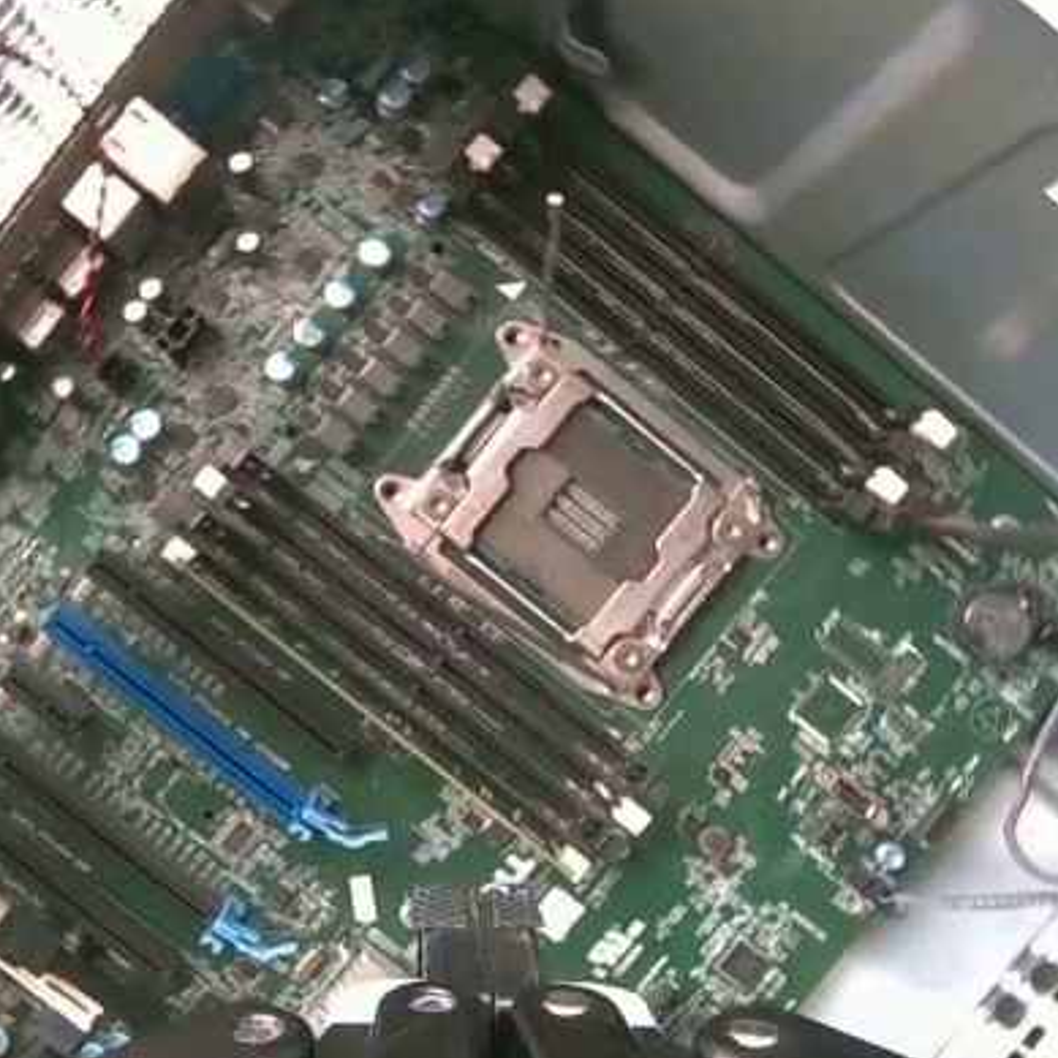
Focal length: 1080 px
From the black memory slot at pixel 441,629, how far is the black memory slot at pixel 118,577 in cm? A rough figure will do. 9 cm
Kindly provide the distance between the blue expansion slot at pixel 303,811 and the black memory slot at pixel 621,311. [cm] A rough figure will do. 17 cm
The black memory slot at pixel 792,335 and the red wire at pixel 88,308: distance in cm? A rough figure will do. 19 cm
